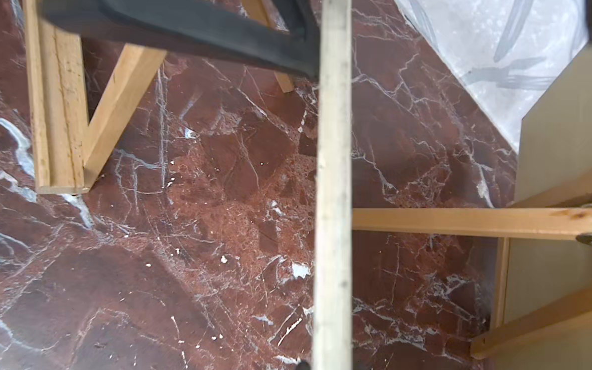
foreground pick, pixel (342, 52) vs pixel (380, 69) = pixel (342, 52)
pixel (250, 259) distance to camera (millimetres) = 343
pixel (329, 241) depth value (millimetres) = 77
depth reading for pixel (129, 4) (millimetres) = 65
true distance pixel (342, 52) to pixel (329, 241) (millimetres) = 49
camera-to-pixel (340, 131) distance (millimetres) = 86
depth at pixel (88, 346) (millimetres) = 289
